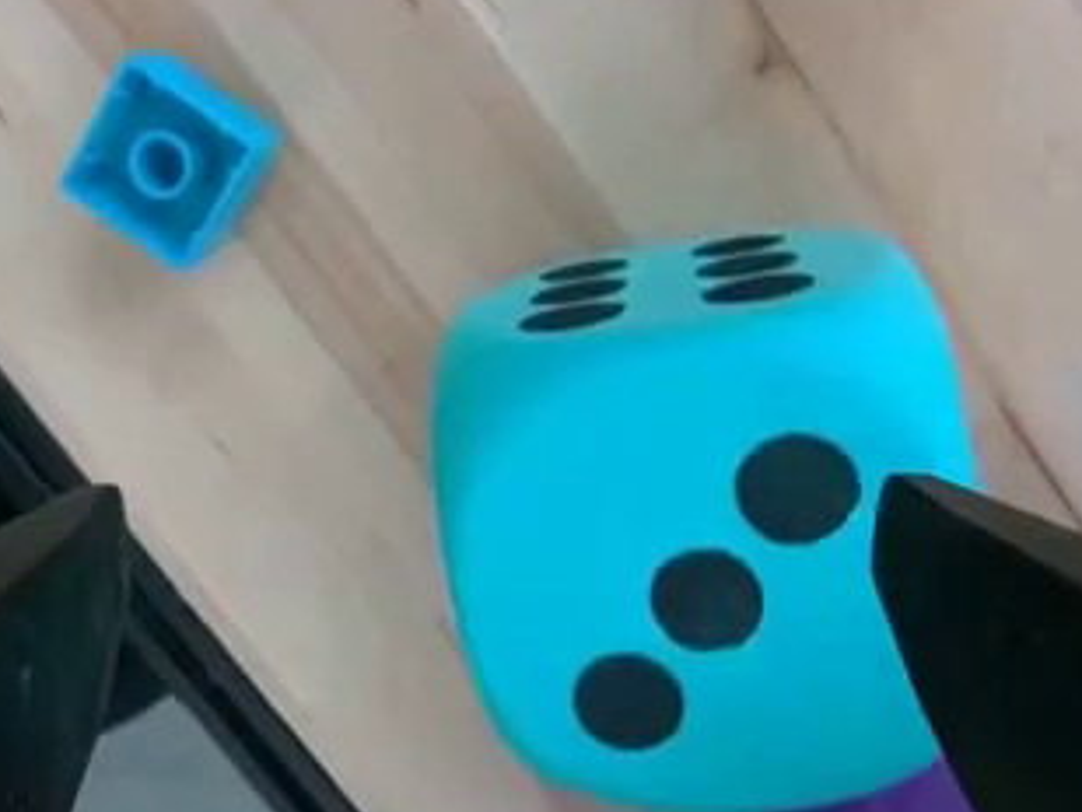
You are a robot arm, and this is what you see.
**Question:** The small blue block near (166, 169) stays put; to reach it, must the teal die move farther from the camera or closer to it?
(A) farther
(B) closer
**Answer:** (A) farther

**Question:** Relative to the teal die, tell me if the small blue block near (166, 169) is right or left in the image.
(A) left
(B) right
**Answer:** (A) left

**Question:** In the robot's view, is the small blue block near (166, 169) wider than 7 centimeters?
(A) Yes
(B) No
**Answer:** (B) No

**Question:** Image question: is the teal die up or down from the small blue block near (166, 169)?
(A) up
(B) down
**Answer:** (B) down

